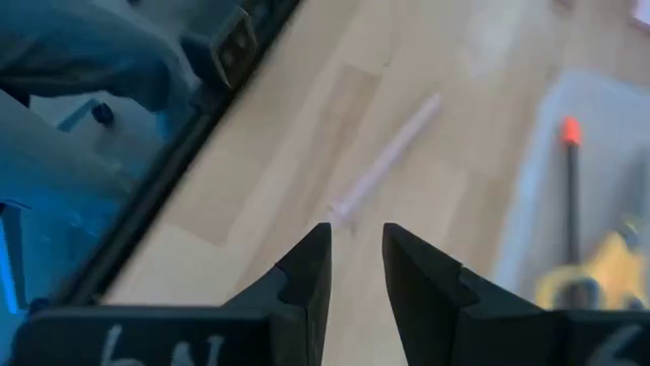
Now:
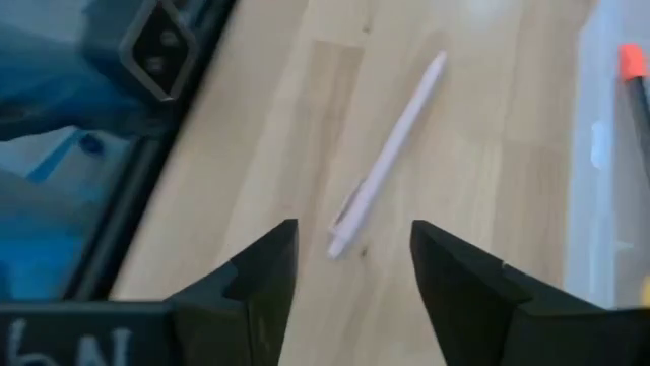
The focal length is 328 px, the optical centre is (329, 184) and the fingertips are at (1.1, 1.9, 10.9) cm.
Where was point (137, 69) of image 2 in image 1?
[215, 61]
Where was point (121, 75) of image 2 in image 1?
[200, 62]
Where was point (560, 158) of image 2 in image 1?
[506, 190]
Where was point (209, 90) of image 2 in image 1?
[255, 87]
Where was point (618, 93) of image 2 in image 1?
[554, 150]
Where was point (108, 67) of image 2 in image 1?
[192, 54]
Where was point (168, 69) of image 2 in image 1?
[233, 64]
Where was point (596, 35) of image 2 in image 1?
[551, 105]
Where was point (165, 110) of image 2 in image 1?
[221, 93]
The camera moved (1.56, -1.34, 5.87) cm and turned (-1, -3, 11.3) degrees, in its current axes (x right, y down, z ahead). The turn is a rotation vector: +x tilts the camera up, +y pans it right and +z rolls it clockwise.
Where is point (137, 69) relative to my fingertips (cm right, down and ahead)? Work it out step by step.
In image 1: (215, 61)
Lens distortion: small
Without the rotation = (215, 61) rotated by (1, 3, -11.3) degrees = (211, 80)
Disparity in x = 211 - 137 = 74 px
Pixels from centre = 211 - 329 = -118 px
Depth = (focal length * move right - pixels from centre * move ahead) / disparity = (328 * 1.56 - (-118) * 5.87) / 74 = (511.68 - (-692.66)) / 74 = 1204.34 / 74 = 16.3 cm
Right of the camera: about -9.7 cm
Down from the camera: about -5.8 cm
Offset = (right, down, depth) - fingertips = (-9.7, -5.8, 16.3) - (1.1, 1.9, 10.9) = (-10.8, -7.7, 5.4) cm
Between the fingers? no
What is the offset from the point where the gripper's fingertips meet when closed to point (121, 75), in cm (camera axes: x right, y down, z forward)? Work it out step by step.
In image 1: (200, 62)
Lens distortion: small
Without the rotation = (200, 62) rotated by (1, 3, -11.3) degrees = (197, 84)
Disparity in x = 197 - 121 = 76 px
Pixels from centre = 197 - 329 = -132 px
Depth = (focal length * move right - pixels from centre * move ahead) / disparity = (328 * 1.56 - (-132) * 5.87) / 76 = (511.68 - (-774.84)) / 76 = 1286.52 / 76 = 16.9 cm
Right of the camera = (x - centre x) * depth / focal length = (121 - 329) * 16.9 / 328 = -10.7 cm
Down from the camera = (y - centre y) * depth / focal length = (75 - 184) * 16.9 / 328 = -5.6 cm
Offset = (right, down, depth) - fingertips = (-10.7, -5.6, 16.9) - (1.1, 1.9, 10.9) = (-11.8, -7.5, 6.0) cm
Between the fingers? no
